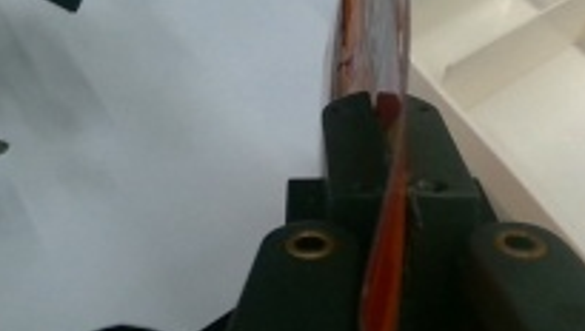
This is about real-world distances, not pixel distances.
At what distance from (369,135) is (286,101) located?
296mm

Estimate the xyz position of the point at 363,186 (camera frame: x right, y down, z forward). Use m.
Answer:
(0.009, 0.003, 0.082)

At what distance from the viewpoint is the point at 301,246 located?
7.5cm

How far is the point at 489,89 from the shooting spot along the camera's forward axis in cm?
36.7

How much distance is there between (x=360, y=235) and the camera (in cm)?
8.0

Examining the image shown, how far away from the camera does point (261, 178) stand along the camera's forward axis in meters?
0.367

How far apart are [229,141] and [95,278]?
0.107 m

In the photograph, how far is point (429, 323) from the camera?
80 millimetres

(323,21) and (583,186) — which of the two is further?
(323,21)

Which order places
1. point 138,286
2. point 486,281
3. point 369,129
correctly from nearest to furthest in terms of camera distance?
point 486,281
point 369,129
point 138,286

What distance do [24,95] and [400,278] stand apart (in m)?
0.376

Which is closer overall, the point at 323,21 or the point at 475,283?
the point at 475,283

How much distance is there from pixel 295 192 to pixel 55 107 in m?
0.340

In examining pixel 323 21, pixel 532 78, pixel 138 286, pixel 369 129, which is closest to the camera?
pixel 369 129

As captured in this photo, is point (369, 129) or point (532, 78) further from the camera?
point (532, 78)

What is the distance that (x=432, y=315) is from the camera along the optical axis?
3.13 inches

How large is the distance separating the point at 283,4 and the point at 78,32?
5.53 inches

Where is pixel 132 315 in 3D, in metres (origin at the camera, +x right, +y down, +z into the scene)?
(-0.083, 0.078, 0.338)

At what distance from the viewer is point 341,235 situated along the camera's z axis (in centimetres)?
7.5

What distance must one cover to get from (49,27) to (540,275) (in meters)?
0.420

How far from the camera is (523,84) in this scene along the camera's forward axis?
37.9 centimetres

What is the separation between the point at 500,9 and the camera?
1.339 feet

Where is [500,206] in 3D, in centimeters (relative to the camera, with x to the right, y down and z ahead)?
(11.6, 2.3, 34.3)
